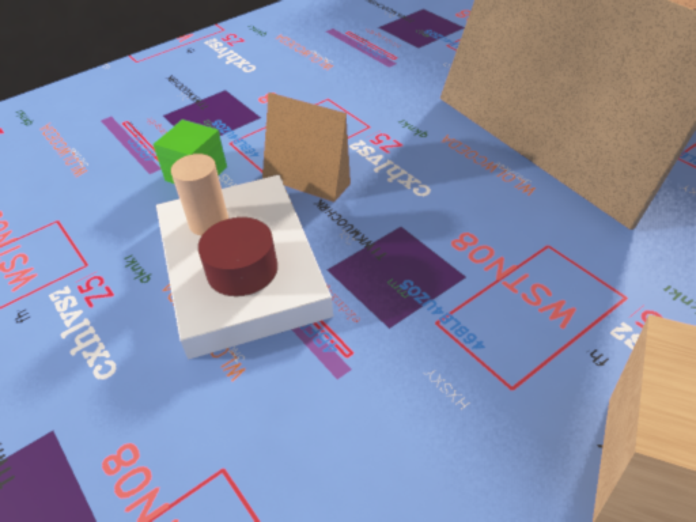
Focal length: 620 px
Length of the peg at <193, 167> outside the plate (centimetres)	3.8
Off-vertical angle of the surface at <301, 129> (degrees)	21
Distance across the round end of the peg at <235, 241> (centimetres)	3.7
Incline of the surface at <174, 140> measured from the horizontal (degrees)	0
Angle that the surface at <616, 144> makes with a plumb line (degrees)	21
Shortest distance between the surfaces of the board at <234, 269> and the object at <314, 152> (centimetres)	0.7
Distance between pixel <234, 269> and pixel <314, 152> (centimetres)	10.9
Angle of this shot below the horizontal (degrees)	46
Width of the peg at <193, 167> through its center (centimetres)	2.2
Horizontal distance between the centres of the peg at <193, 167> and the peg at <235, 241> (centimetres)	4.4
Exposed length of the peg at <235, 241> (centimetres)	2.0
